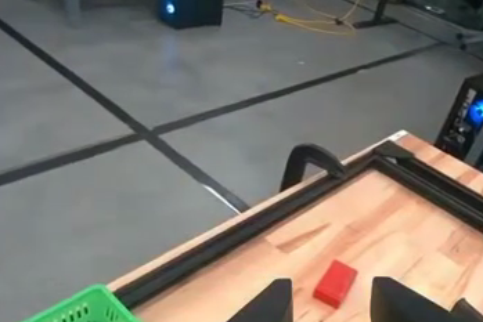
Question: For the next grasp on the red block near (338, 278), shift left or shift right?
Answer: Right

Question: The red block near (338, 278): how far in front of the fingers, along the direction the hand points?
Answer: 400 millimeters

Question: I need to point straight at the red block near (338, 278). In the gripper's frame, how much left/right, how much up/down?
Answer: 40 millimeters right; 201 millimeters down

